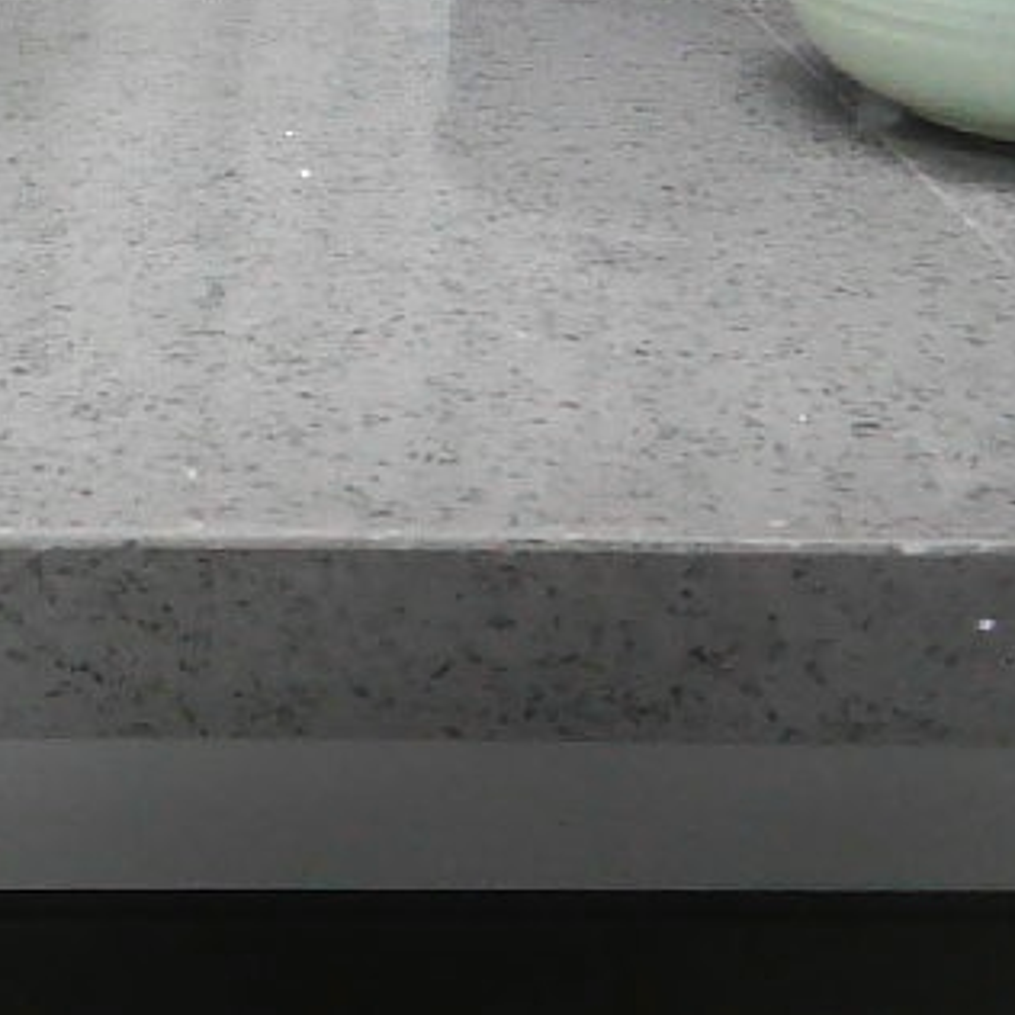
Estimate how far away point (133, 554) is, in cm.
24.4
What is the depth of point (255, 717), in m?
0.26
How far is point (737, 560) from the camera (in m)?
0.24
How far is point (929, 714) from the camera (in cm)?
25.5
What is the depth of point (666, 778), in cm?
28.6
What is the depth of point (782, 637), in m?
0.25
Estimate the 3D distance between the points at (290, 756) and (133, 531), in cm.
6.6
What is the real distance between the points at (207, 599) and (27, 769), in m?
0.06
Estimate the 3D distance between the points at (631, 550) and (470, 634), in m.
0.03
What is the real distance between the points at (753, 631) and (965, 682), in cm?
3.6
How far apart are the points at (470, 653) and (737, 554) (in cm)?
4.4
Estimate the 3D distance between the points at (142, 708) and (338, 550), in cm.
4.3
